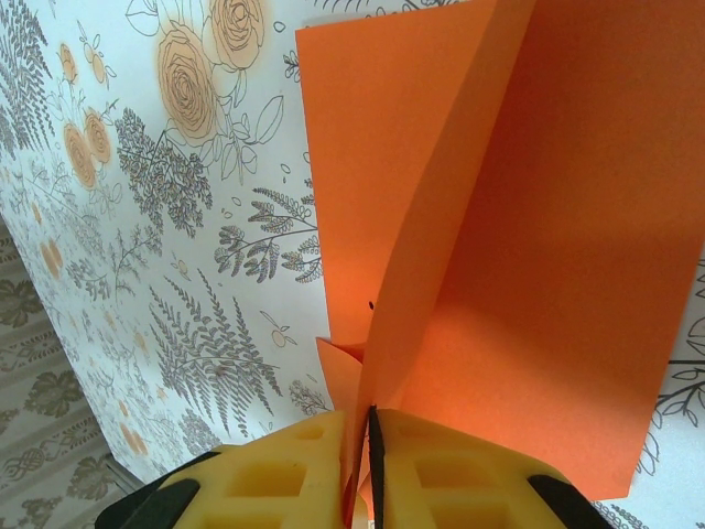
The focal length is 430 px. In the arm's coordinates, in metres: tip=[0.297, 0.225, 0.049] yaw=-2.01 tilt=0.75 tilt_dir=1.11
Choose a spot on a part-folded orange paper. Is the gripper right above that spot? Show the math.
Part-folded orange paper: at (510, 181)
Spot straight below the gripper: (443, 358)
Error right in the image ≈ 0.011 m
Error up in the image ≈ 0.049 m
Image right, in the arm's axes = (cos(yaw), sin(yaw)) = (cos(-2.01), sin(-2.01)) = (-0.425, -0.905)
Image up, in the arm's axes = (-sin(yaw), cos(yaw)) = (0.905, -0.425)
Move = error right · image right + error up · image up = 0.011 · (-0.425, -0.905) + 0.049 · (0.905, -0.425) = (0.040, -0.031) m
Target = tip + move = (0.297, 0.225) + (0.040, -0.031) = (0.337, 0.194) m
Distance to move = √(0.040² + (-0.031)²) = 0.051 m
Lined up (within 0.02 m)? 0.051 ≥ 0.02, so no
